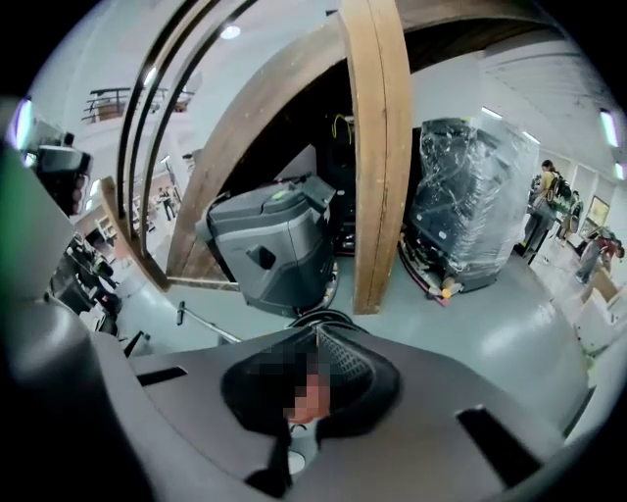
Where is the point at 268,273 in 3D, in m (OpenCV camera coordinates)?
(-0.212, 0.082, 0.687)

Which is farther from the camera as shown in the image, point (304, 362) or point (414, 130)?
point (414, 130)

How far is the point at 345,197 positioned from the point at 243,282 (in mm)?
904

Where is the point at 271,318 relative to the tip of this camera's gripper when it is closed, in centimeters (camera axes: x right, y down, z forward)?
(-28.4, 38.2, 86.9)

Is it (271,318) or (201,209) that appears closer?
(201,209)

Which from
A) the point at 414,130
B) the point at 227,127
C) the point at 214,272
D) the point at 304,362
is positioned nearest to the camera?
the point at 304,362

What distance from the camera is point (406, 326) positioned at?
2.521ft

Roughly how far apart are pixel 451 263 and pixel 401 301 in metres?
0.398

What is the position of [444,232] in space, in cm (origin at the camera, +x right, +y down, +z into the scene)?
(76.8, -13.5, 70.8)

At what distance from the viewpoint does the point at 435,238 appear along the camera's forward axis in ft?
2.570

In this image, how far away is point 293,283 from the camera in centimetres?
70.8

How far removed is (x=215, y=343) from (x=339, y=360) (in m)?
1.215

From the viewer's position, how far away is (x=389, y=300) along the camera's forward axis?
0.912 m

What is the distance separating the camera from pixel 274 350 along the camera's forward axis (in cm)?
7.4

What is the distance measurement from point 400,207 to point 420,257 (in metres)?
0.720

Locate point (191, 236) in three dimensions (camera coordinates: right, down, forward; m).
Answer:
(-0.861, -0.135, 0.876)

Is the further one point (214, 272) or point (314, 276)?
point (214, 272)

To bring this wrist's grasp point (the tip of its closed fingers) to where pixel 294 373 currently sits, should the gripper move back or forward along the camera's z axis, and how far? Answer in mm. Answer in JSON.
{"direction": "back", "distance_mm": 24}

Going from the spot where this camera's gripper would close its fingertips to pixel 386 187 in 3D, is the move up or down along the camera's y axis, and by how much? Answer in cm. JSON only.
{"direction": "up", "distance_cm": 27.1}

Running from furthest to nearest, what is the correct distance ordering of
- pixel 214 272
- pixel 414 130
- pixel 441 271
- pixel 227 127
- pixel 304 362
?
pixel 214 272
pixel 441 271
pixel 414 130
pixel 227 127
pixel 304 362

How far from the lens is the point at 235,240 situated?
2.033 feet

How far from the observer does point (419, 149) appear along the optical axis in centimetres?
66.4

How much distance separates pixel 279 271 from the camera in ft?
2.173

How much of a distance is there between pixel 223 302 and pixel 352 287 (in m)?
1.046

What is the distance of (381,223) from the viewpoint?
504 millimetres

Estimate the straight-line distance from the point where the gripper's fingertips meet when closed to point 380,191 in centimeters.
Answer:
47.6

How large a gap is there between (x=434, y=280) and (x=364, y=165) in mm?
953
